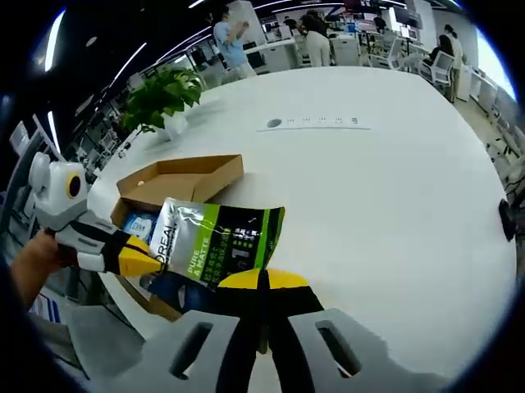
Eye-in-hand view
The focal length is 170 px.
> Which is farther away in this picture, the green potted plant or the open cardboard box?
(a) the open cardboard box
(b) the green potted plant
b
